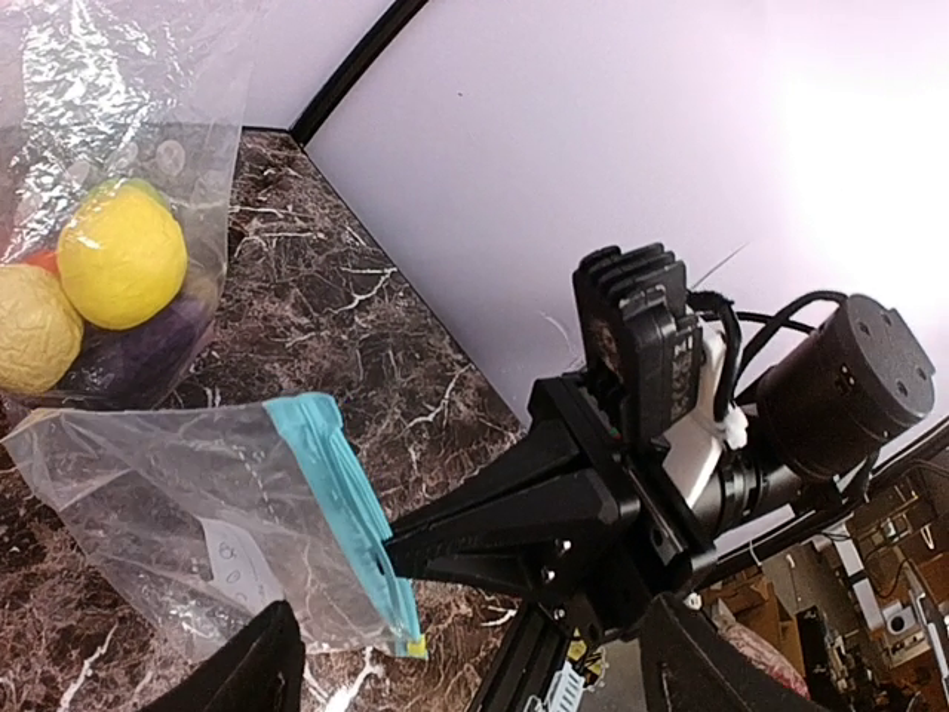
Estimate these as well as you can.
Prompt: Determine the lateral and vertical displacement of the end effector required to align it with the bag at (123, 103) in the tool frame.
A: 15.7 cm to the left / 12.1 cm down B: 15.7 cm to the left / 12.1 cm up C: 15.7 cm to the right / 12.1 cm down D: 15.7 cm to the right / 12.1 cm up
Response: B

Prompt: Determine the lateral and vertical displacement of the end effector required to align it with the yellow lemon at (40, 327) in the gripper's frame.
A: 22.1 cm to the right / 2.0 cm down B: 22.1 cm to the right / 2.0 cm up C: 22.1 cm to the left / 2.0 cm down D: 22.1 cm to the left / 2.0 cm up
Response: D

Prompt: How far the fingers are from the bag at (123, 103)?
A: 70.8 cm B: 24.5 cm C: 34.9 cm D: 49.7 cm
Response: B

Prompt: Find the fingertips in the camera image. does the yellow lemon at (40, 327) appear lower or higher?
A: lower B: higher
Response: B

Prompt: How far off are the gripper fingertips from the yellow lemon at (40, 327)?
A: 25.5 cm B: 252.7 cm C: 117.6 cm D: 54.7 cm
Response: A

